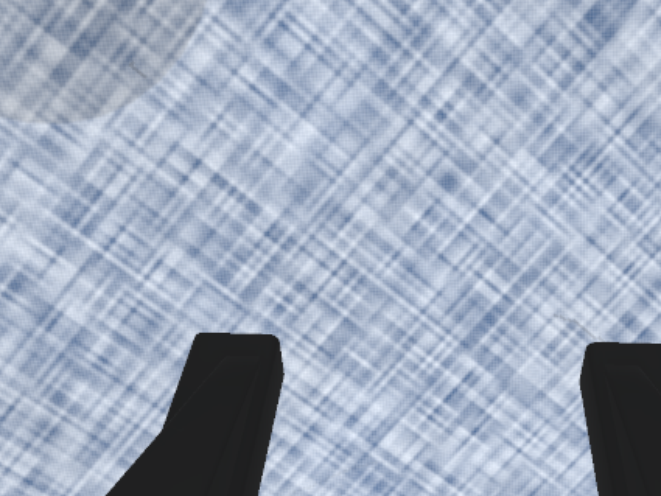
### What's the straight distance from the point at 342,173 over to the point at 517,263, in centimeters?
4.2 cm or so.

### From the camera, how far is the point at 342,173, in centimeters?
I'd say 16.3 cm.

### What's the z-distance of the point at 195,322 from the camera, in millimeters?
Estimated at 172 mm.

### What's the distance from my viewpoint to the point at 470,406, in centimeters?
17.9 cm or so.

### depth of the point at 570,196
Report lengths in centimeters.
16.5 cm, roughly.

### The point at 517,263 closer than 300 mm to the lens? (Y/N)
Y

